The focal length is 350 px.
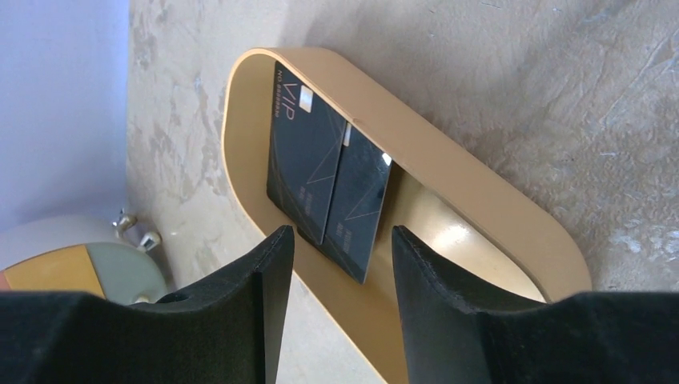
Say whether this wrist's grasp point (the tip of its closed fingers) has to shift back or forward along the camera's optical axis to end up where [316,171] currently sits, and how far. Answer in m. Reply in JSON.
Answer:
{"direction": "forward", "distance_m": 0.025}

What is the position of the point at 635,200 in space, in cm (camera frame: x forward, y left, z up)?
(11.1, -9.4, -0.1)

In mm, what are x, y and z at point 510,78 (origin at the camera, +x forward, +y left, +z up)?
(126, -60, 43)

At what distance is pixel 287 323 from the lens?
1.043 feet

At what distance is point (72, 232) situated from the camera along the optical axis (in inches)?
19.20

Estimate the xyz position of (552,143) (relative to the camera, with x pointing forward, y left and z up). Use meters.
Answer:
(0.122, -0.073, 0.019)

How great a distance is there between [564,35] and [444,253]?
3.92 inches

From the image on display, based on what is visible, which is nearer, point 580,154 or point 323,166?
point 580,154

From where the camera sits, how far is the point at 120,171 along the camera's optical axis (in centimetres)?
60.4

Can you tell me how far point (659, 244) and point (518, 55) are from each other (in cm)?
7.7

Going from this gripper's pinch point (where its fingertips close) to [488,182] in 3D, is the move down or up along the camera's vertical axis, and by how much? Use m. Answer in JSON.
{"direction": "up", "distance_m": 0.021}

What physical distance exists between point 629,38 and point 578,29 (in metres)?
0.01

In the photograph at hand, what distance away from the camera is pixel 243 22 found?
22.3cm

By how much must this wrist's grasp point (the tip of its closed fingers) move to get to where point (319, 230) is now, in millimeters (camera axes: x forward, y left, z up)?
(39, 13, -3)

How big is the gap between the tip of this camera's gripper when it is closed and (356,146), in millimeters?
38

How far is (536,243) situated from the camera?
4.29 inches

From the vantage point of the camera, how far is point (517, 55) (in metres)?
0.12

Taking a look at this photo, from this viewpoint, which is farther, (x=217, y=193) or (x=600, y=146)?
(x=217, y=193)

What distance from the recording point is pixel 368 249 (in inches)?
6.65

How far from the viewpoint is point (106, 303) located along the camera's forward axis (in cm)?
3.9

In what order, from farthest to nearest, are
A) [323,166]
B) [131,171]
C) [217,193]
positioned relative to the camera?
[131,171] > [217,193] > [323,166]

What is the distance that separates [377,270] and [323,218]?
0.147 feet

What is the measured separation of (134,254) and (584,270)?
0.55m

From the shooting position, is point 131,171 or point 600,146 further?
point 131,171

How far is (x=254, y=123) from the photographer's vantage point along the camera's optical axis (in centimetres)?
19.8

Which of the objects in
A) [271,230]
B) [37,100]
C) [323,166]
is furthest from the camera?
[37,100]

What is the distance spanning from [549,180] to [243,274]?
11.1cm
